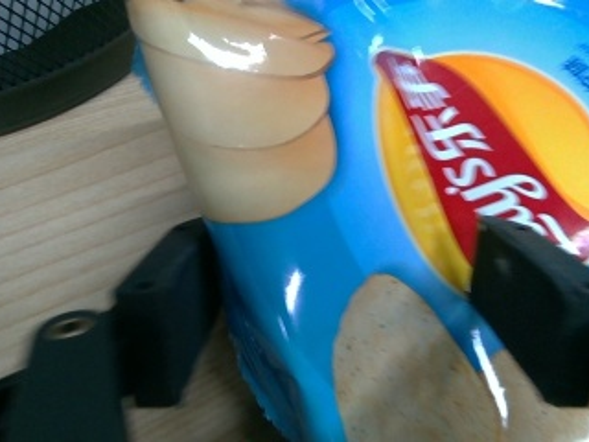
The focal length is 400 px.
is the surface at x=531, y=269 further away than 10 cm from cam
True or false?
False
Depth of the surface at x=407, y=325 from the viewer?
9.4 cm
is the camera less than 7 cm away from the surface at x=291, y=244
True or false?
False
I'm wondering how far the surface at x=291, y=244 is from the surface at x=273, y=288.
1.1 cm
Find the distance between the surface at x=485, y=267 and the camera.
9.2 cm
is the surface at x=549, y=339 closer than 5.1 cm to the camera
True or false?
False
Work out how far the surface at x=411, y=148 is from the camera's viewpoint.
12.6 cm
Using depth, how far is the surface at x=411, y=148 from the surface at x=407, y=325?
5.8 cm
